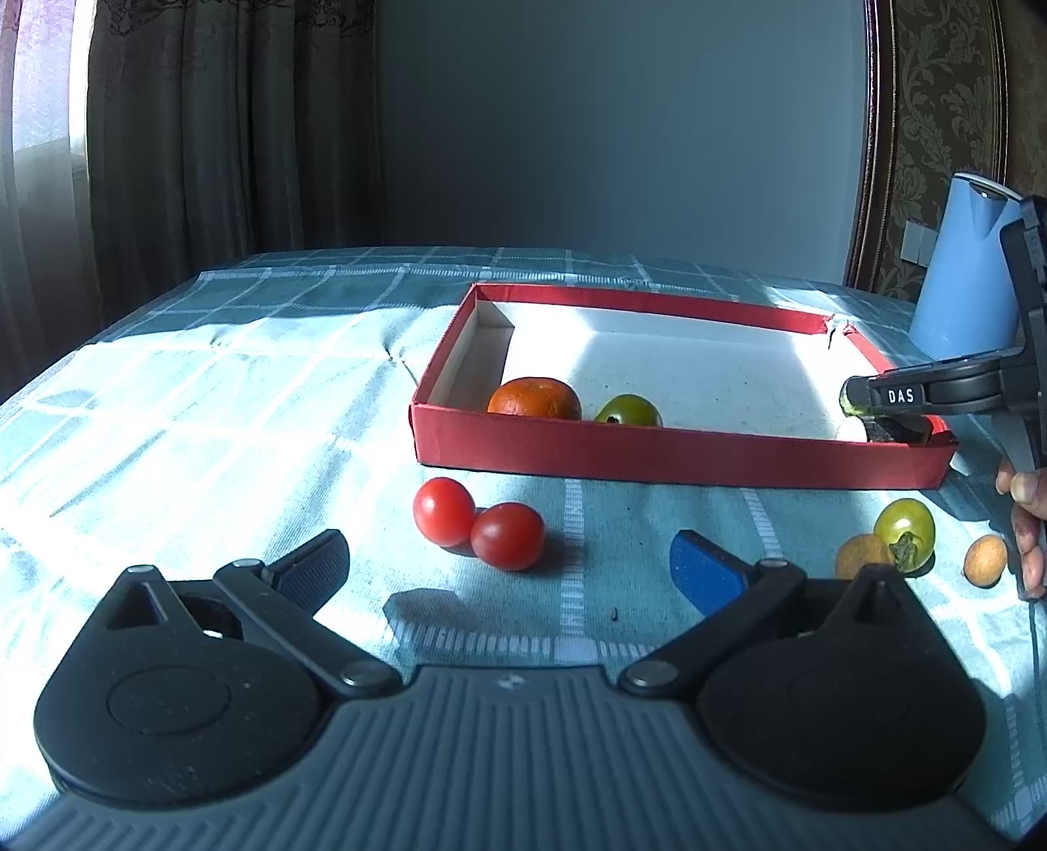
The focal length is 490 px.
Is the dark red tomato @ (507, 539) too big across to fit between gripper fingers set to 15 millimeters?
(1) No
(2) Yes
2
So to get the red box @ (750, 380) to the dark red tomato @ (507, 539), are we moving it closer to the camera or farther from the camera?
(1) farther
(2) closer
2
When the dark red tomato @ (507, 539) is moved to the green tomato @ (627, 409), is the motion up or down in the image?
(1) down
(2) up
2
